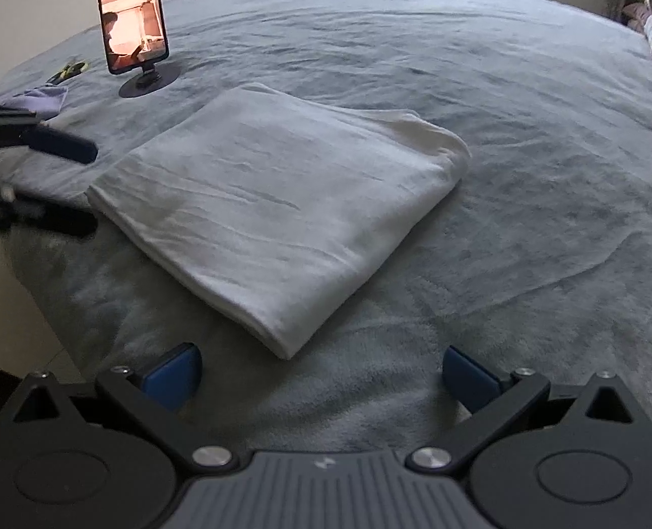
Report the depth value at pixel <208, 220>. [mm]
Around 182 mm.
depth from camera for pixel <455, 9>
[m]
Around 0.605 m.
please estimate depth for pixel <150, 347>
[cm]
Around 15.1 cm.
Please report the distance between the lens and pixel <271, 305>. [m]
Around 0.144 m.
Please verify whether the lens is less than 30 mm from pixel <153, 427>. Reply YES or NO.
NO.
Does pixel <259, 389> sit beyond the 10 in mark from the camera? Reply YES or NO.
NO.
